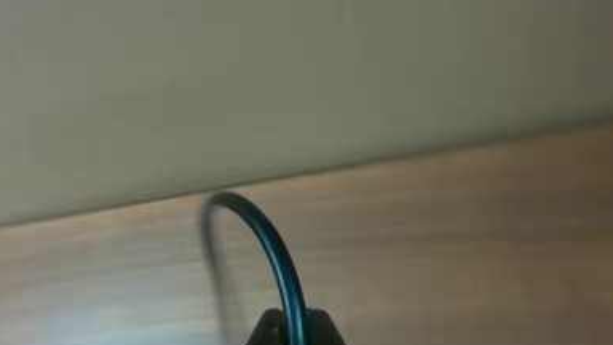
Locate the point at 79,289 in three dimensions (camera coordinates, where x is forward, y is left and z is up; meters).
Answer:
(0.637, 0.279, -0.143)

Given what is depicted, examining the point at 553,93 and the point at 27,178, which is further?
the point at 27,178

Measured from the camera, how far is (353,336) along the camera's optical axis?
1.659ft

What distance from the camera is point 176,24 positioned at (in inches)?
17.93

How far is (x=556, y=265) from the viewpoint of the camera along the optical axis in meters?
0.48

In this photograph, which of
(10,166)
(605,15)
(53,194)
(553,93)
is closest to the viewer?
(605,15)

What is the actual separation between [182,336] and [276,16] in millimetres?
347

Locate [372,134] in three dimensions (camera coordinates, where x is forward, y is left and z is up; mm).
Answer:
(584, -75, 43)

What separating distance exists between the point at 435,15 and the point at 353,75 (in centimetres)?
9.9

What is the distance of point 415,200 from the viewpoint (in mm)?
563

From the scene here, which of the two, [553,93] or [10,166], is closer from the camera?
[553,93]

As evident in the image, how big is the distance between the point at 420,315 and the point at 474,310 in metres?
0.05

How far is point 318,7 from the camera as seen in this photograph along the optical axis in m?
0.44

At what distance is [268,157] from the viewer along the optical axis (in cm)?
61.9

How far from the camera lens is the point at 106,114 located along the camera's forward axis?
555 mm

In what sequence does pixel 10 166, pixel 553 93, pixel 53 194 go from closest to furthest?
1. pixel 553 93
2. pixel 10 166
3. pixel 53 194

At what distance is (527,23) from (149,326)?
49.5 centimetres

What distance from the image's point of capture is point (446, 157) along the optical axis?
58.1 cm

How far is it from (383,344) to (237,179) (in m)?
0.27

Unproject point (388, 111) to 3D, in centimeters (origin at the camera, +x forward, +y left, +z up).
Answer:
(55.2, -8.8, 6.6)

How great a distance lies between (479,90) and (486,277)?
0.18 metres

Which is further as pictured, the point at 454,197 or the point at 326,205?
the point at 326,205

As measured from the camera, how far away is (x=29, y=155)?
61.8 cm
